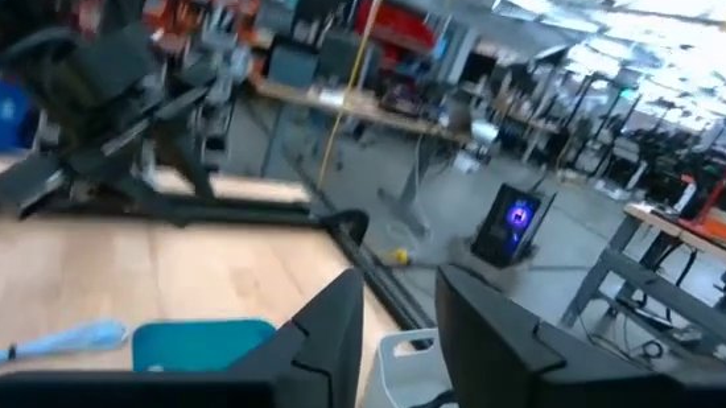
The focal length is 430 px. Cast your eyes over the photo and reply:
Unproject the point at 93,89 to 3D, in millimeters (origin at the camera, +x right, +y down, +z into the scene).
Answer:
(-181, -77, 281)

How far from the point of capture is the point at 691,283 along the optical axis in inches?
111.04

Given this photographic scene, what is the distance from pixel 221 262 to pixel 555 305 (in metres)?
2.764

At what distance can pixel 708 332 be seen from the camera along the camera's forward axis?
7.053ft

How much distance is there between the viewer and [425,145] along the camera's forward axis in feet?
10.316

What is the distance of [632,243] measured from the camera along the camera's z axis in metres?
2.607

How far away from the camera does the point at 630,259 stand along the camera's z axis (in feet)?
8.026

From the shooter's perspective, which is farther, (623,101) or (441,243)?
(623,101)

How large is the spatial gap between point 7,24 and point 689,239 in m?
2.679

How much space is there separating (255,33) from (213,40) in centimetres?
21.3

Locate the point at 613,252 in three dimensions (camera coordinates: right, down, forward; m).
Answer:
(1.461, 0.286, 2.492)

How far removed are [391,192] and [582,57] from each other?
2.636m

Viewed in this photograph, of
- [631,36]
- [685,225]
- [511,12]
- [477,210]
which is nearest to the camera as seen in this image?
[685,225]

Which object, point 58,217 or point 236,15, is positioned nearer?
point 58,217

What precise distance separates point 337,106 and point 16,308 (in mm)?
2075

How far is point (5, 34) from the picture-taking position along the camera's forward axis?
26.2cm

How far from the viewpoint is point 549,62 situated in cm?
455.6

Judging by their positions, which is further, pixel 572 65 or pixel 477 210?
pixel 572 65

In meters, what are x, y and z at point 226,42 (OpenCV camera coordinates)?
(-0.662, -0.778, 2.050)

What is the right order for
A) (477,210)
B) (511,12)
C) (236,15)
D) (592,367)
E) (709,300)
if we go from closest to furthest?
(592,367) < (236,15) < (709,300) < (477,210) < (511,12)

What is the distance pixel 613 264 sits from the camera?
2.489 metres

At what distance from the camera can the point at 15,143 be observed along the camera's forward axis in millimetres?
1794

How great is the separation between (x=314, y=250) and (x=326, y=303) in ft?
2.060
